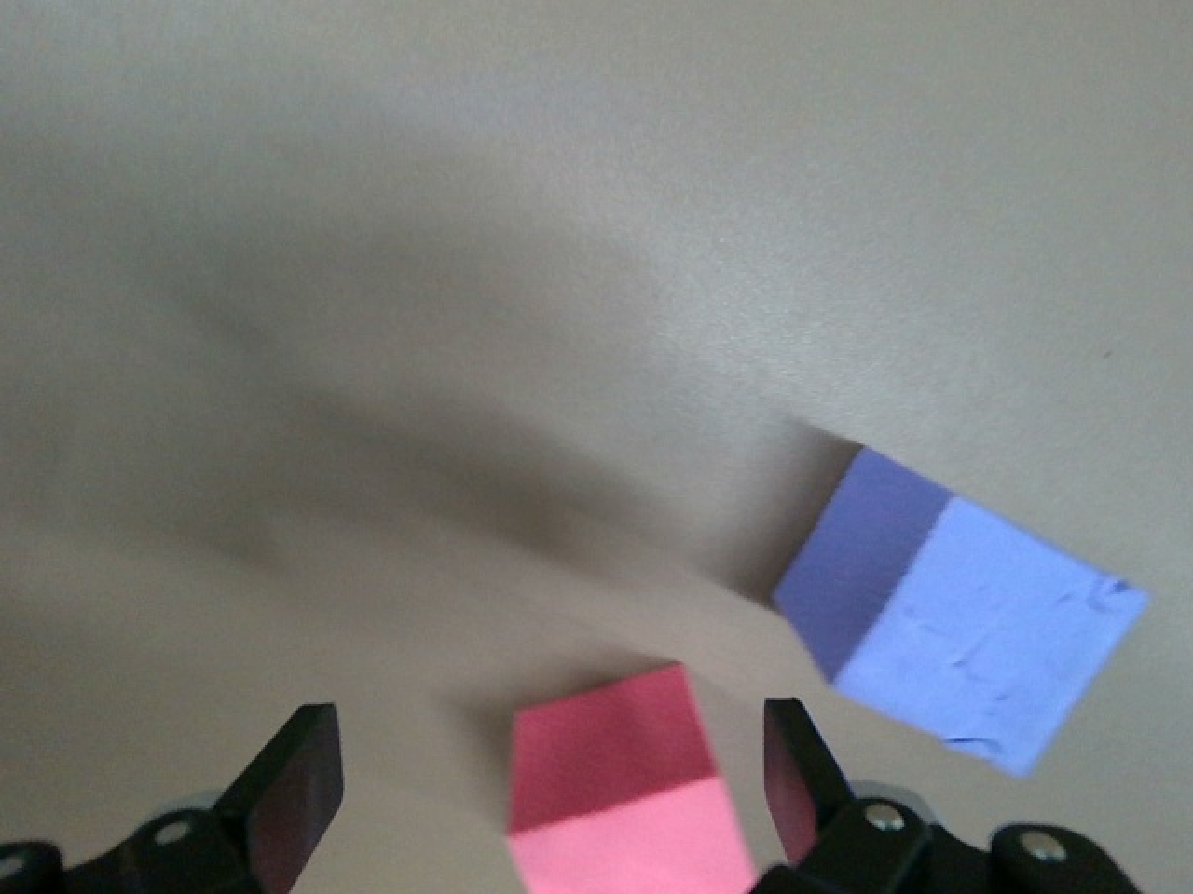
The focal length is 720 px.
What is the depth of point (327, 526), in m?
0.227
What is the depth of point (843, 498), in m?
0.225
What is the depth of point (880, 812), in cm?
10.4
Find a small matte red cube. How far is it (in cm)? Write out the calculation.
Pixel: (625, 792)
Edges: (510, 838), (720, 774)
Apparent size = sqrt((720 - 510)^2 + (838 - 774)^2) = 220 px
True size: about 5.9 cm
Depth = focal length * true size / apparent size = 720 * 5.9 / 220 = 19.3 cm
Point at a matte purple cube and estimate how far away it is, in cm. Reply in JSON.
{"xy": [960, 624], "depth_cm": 18.2}
